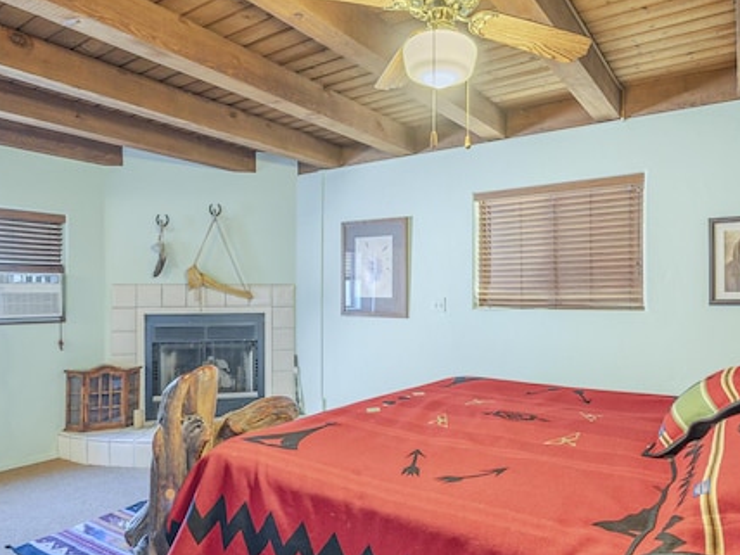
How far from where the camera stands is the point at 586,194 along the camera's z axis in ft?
10.9

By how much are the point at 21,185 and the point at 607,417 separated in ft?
13.8

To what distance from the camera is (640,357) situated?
307cm

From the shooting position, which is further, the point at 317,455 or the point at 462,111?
the point at 462,111

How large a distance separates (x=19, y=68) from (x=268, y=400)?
196 cm

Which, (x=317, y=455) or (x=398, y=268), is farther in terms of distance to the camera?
(x=398, y=268)

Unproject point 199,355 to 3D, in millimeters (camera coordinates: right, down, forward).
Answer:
(-1429, 665, 4652)

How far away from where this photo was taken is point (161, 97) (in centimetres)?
321

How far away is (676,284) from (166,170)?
12.8ft

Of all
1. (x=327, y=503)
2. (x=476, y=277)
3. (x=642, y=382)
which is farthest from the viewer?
(x=476, y=277)

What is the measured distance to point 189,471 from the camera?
1.73 m

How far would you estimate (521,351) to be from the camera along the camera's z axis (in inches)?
139

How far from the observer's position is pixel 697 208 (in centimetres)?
291

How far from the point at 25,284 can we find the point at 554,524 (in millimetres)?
4220

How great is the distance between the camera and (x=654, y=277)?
3.03 metres

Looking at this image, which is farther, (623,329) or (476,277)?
(476,277)

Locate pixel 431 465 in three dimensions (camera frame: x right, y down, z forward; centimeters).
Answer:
(17, 53, 147)

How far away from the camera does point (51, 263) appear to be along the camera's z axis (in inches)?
167

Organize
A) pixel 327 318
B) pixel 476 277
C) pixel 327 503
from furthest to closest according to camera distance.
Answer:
pixel 327 318 > pixel 476 277 > pixel 327 503

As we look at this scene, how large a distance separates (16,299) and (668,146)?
449cm

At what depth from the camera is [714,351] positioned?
9.31ft

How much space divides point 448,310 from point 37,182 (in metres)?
3.17

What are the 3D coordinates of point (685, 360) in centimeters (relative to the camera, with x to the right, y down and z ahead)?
(180, 47, 292)
